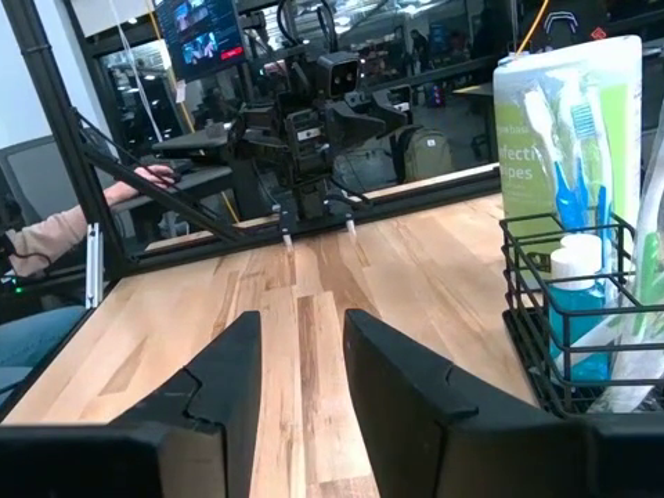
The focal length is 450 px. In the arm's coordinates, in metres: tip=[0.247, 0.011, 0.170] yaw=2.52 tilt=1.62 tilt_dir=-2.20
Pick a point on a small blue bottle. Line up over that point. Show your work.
Small blue bottle: at (578, 296)
Spot straight below the gripper: below the image
Gap right in the image ≈ 0.160 m
Gap up in the image ≈ 0.154 m
Image right, in the arm's axes = (cos(yaw), sin(yaw)) = (cos(2.52), sin(2.52)) = (-0.813, 0.582)
Image up, in the arm's axes = (-sin(yaw), cos(yaw)) = (-0.582, -0.813)
Move = gap right × image right + gap up × image up = 0.160 × (-0.813, 0.582) + 0.154 × (-0.582, -0.813) = (-0.220, -0.032) m
Goal = tip + move = (0.247, 0.011) + (-0.220, -0.032) = (0.027, -0.021) m
Length of the move = √((-0.220)² + (-0.032)²) = 0.222 m
Lined up before moving (within 0.02 m)? 0.222 ≥ 0.02, so no
